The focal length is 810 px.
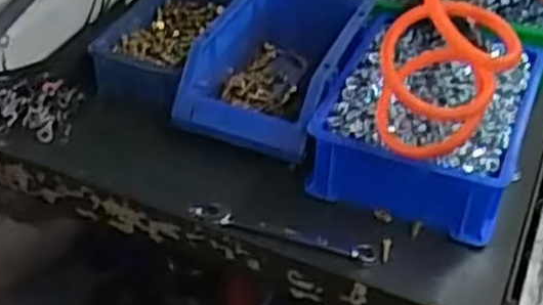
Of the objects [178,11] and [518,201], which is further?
[178,11]

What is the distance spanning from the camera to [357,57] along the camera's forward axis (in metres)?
0.644

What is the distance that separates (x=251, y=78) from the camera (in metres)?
0.735

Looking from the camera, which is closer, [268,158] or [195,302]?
[268,158]

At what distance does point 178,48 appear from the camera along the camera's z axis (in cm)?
71.7

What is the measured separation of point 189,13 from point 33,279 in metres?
0.402

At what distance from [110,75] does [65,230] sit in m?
0.340

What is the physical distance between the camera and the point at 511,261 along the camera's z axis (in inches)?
22.68

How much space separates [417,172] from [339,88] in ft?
0.332

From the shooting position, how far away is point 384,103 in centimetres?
57.8

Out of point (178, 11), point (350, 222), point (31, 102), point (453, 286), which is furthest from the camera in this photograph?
point (178, 11)

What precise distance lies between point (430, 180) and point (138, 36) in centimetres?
30.9

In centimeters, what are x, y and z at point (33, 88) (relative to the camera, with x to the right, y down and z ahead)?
(-20.3, -5.5, 68.7)

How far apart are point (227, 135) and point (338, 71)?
10.1 cm

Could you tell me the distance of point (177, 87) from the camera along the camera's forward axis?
656mm

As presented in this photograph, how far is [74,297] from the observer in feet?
3.097

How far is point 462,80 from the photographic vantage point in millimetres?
638

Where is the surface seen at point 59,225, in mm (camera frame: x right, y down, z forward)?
(-252, 87, 961)

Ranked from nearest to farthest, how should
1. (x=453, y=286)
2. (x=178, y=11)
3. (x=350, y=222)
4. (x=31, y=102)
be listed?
(x=453, y=286) < (x=350, y=222) < (x=31, y=102) < (x=178, y=11)

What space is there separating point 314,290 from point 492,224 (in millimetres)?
140

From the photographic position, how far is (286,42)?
29.58 inches

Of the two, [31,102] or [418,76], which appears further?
[31,102]

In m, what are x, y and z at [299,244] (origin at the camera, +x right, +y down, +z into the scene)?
(0.020, 0.065, 0.576)
